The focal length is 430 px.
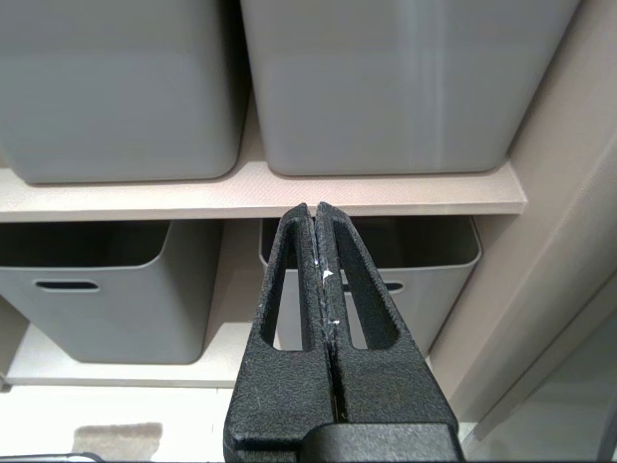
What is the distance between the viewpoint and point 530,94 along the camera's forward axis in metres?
0.351

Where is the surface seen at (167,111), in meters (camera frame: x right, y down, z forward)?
(-0.118, -0.100, 0.352)

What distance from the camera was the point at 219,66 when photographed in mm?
335

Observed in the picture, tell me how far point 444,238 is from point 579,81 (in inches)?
11.50

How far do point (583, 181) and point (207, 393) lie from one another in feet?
2.024

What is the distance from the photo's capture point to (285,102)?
350mm

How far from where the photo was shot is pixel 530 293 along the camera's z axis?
0.426m

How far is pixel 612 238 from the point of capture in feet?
1.149

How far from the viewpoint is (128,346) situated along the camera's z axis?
651 millimetres

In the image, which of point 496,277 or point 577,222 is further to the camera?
point 496,277

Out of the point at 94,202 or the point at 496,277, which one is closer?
the point at 94,202

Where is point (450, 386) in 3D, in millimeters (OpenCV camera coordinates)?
(200, 221, 623)

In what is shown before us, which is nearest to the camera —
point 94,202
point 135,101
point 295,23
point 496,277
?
point 295,23

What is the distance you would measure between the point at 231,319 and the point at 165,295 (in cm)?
23.4

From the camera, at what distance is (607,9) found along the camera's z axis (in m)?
0.293

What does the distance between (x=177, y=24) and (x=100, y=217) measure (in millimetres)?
208

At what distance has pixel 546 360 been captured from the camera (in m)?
0.488

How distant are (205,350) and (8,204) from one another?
40.8 centimetres

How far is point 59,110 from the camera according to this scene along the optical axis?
34.9 cm

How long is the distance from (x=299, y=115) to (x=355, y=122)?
0.048 meters

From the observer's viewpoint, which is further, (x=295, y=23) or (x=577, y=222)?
(x=577, y=222)

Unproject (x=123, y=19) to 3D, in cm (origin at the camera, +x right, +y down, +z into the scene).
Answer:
(-12.8, -14.7, 29.0)

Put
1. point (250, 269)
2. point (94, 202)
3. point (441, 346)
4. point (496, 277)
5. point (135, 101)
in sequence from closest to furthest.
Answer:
point (135, 101) → point (94, 202) → point (496, 277) → point (441, 346) → point (250, 269)
